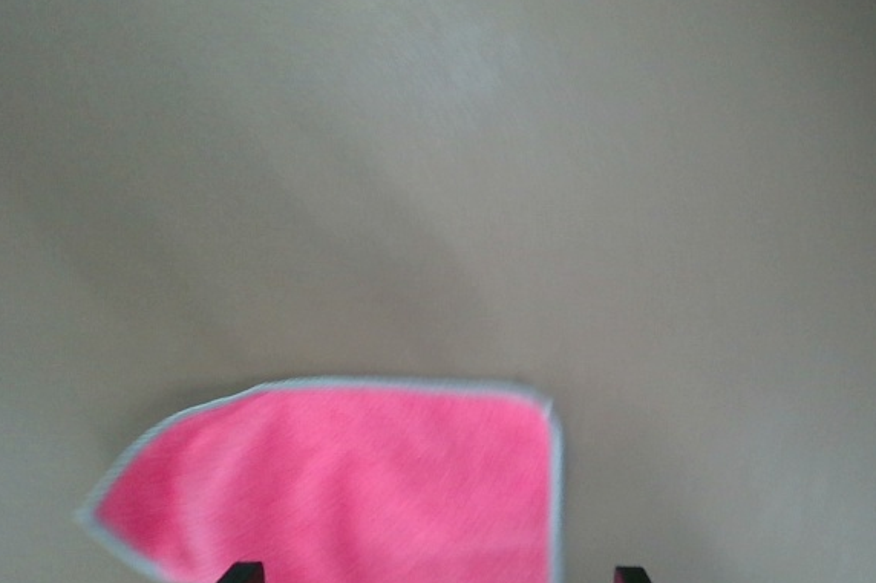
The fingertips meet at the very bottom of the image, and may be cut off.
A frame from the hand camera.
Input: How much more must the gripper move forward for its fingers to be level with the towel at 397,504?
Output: 11.4 cm
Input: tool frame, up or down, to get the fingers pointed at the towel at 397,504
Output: Down
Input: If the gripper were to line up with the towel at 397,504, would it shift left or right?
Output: Left
